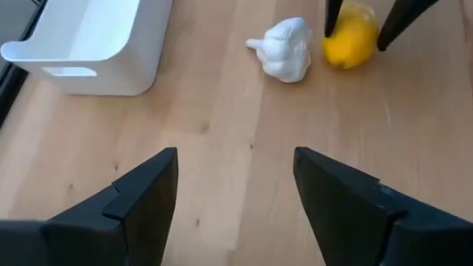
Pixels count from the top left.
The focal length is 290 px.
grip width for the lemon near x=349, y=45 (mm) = 41
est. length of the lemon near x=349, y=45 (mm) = 62
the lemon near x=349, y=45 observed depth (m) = 0.259
